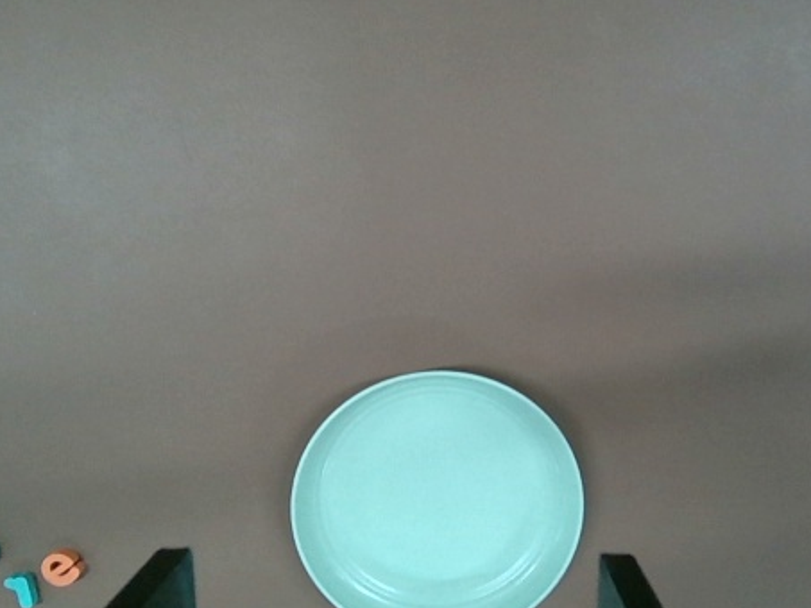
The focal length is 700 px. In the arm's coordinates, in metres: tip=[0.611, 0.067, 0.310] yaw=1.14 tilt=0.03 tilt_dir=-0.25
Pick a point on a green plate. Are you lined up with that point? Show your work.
Green plate: pixel (437, 489)
Where the gripper would land: (425, 337)
Gap right in the image ≈ 0.007 m
Gap up in the image ≈ -0.108 m
Image right, in the arm's axes = (cos(yaw), sin(yaw)) = (cos(1.14), sin(1.14)) = (0.418, 0.909)
Image up, in the arm's axes = (-sin(yaw), cos(yaw)) = (-0.909, 0.418)
Move = gap right × image right + gap up × image up = 0.007 × (0.418, 0.909) + (-0.108) × (-0.909, 0.418) = (0.101, -0.039) m
Target = tip + move = (0.611, 0.067) + (0.101, -0.039) = (0.712, 0.028) m
Length of the move = √(0.101² + (-0.039)²) = 0.108 m
Lined up (within 0.02 m)? 0.108 ≥ 0.02, so no
